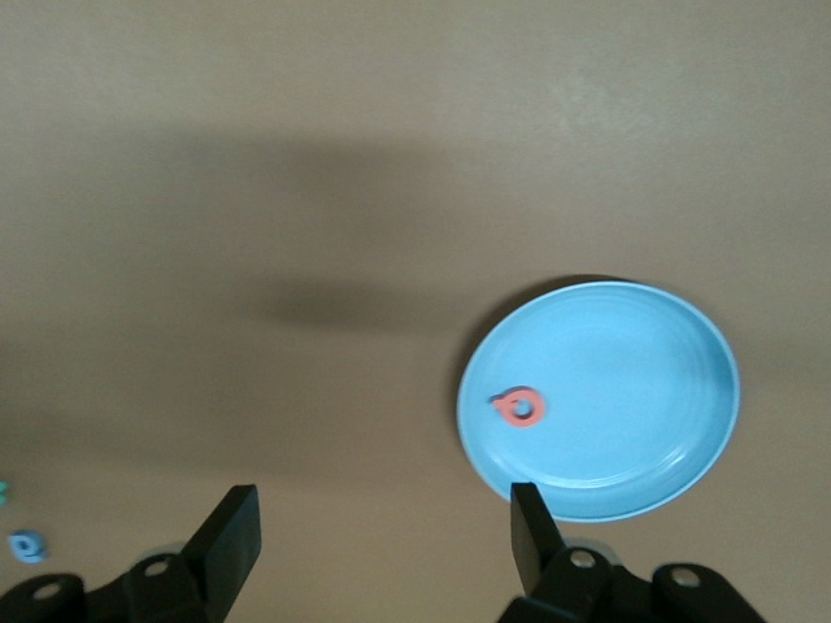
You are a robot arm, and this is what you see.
How much is the width of the blue plate (cm)? No need to be exact. Leave out the unit.
20
What's the distance to the blue plate from the camera position (cm)? No need to be exact. Leave out the unit.
38
